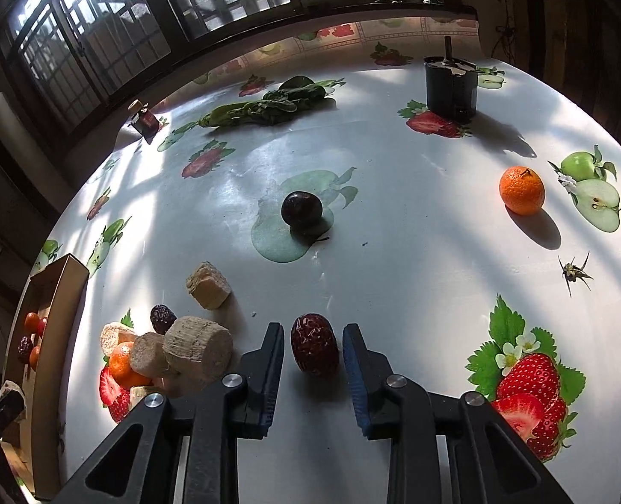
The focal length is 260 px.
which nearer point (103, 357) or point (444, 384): point (444, 384)
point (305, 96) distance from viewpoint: 28.5 cm
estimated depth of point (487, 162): 17.0 cm
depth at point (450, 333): 11.1 cm
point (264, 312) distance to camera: 14.6 cm
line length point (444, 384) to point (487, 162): 17.4 cm
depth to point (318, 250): 16.2 cm
